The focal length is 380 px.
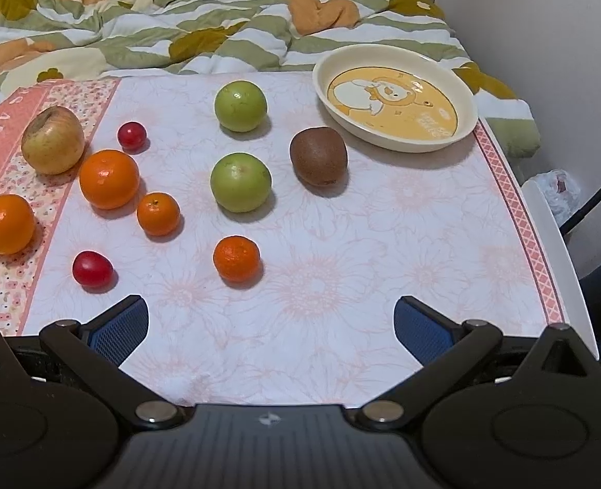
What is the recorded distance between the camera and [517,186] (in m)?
0.37

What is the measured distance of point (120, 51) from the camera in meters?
0.77

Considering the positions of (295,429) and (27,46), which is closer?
(295,429)

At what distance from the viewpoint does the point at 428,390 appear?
0.07 meters

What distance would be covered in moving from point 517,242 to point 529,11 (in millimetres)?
841

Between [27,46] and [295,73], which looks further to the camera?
[27,46]

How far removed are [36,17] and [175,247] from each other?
104.8 cm

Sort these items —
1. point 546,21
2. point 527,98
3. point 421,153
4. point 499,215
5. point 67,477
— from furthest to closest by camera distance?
point 527,98
point 546,21
point 421,153
point 499,215
point 67,477

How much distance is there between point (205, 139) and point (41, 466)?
388mm

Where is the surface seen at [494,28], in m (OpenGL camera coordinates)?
(0.611, 0.634, -0.940)

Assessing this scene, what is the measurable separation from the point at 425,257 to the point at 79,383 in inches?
12.11

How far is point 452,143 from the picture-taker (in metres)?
0.38

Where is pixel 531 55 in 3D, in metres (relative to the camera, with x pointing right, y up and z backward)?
(0.635, 0.481, -0.812)

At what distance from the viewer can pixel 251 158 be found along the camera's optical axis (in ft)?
1.06

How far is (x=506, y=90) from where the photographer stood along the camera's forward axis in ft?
2.09

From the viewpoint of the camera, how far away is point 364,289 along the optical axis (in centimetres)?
31.2

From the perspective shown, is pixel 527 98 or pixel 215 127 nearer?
pixel 215 127

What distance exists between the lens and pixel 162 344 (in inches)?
10.76

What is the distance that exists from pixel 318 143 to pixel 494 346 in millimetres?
291

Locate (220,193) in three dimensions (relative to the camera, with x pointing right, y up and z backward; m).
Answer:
(-0.067, 0.043, -0.320)

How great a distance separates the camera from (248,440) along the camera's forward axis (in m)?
0.05

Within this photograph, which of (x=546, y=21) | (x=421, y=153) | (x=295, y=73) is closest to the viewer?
(x=421, y=153)

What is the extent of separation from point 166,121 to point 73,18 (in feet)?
2.78
